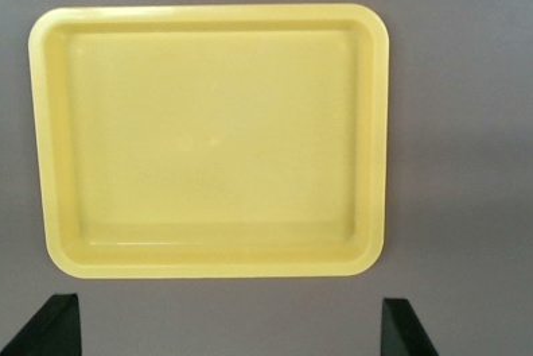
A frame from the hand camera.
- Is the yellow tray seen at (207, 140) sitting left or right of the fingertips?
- Left, no doubt.
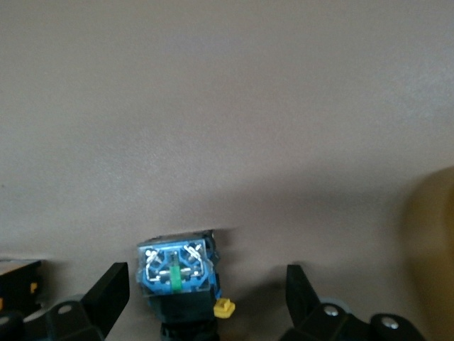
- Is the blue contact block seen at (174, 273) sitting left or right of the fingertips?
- Left, no doubt.
